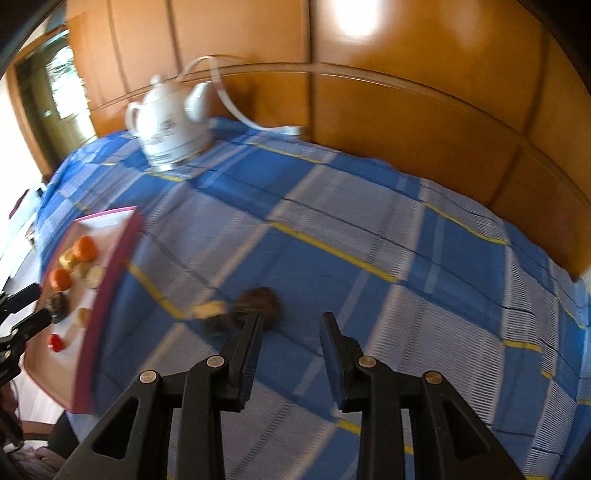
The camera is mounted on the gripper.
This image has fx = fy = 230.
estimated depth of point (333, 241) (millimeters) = 262
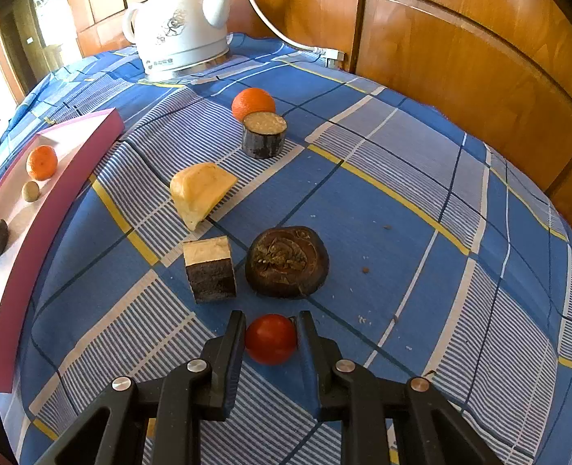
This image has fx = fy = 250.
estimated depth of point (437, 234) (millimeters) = 169
